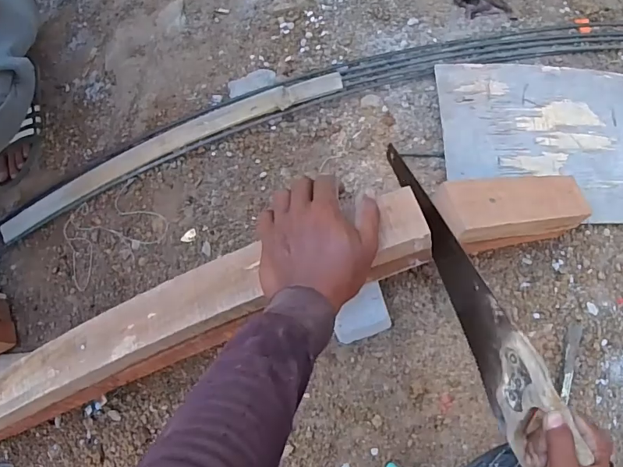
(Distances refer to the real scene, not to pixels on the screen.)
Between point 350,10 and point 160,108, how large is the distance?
343 mm

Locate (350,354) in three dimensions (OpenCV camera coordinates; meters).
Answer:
(0.047, 0.148, 0.578)

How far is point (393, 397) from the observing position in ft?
1.845

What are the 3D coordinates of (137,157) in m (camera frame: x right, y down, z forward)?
(-0.270, -0.125, 0.703)

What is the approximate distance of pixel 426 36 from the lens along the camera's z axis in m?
0.723

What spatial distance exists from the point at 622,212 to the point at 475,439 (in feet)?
1.279

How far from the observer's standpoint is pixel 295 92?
0.688 meters

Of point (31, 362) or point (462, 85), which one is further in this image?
point (462, 85)

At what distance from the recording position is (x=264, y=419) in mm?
294

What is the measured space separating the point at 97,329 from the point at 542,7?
0.830 m

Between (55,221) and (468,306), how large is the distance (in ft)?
2.132

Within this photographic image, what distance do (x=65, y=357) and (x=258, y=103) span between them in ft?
1.389

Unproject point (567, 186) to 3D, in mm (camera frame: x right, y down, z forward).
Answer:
(298, -67, 514)

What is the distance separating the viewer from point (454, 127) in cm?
64.0

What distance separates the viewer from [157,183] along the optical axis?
69.6 centimetres

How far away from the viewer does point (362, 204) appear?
0.445 m

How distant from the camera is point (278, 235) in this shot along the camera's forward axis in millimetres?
439

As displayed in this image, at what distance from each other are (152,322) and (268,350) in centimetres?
19.5

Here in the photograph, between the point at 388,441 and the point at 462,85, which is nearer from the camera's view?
the point at 388,441

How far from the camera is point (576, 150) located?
613 millimetres
